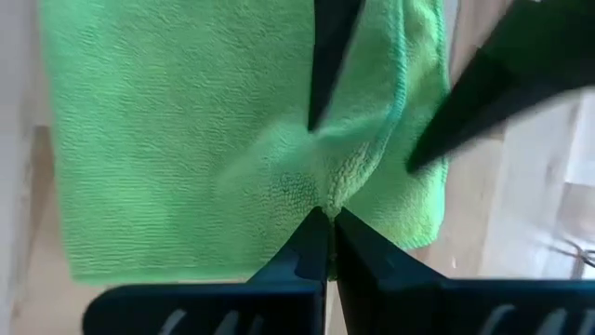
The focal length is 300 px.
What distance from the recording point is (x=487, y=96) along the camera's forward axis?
106 mm

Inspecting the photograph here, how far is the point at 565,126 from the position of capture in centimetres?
18.1

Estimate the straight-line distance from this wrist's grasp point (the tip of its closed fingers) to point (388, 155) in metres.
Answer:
0.055

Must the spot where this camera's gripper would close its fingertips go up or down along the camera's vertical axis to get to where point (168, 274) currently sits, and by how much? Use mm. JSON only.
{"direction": "down", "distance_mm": 37}

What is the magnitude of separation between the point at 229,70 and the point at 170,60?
0.030m

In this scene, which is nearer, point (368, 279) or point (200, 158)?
point (368, 279)

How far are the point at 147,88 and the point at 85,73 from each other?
0.102 feet

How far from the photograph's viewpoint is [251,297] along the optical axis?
0.113ft

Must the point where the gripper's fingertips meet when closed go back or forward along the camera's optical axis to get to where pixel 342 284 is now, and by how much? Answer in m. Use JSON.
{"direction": "back", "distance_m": 0.023}

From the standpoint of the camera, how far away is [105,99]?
0.152 metres

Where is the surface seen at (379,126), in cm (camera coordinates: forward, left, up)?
(14.4, -3.7, 2.0)

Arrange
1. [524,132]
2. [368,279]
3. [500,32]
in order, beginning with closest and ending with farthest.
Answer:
[368,279] → [500,32] → [524,132]

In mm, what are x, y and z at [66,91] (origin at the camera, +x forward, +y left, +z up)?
(150, 118, 39)

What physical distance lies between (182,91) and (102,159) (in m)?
0.054

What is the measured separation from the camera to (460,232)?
18.3cm

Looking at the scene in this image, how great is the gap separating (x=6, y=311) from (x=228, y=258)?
129mm

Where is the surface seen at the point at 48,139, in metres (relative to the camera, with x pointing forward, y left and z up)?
(0.159, 0.135, 0.016)

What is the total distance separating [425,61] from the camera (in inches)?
5.95

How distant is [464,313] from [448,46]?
0.566ft

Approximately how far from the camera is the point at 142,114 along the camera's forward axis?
6.06 inches

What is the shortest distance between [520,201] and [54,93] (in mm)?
268

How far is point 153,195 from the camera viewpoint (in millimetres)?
158

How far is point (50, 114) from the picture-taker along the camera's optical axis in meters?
0.154

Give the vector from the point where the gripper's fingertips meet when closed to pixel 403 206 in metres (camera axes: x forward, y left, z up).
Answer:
(0.038, -0.040, 0.000)

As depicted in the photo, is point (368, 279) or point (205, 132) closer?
point (368, 279)

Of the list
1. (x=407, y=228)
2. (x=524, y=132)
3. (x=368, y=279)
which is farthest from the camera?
(x=524, y=132)
